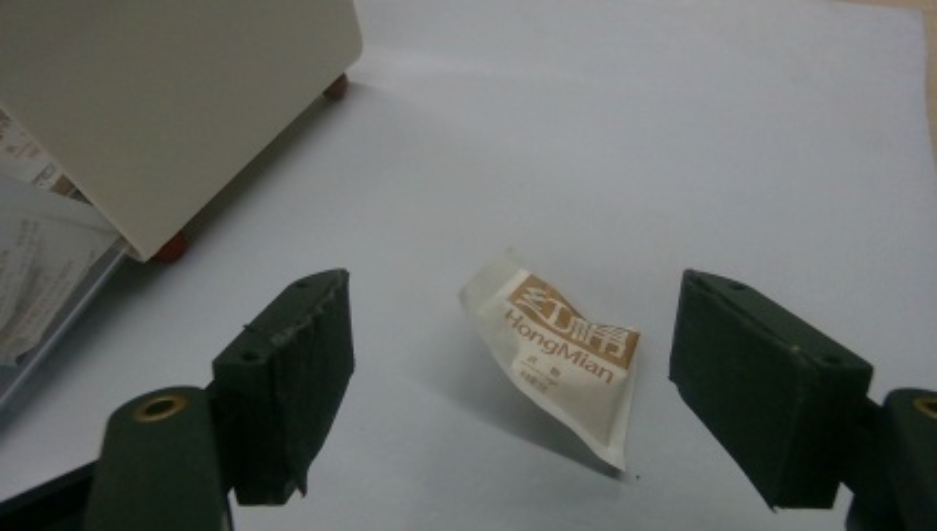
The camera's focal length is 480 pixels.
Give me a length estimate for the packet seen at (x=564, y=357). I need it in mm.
62 mm

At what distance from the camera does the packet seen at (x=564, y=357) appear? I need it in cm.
15 cm

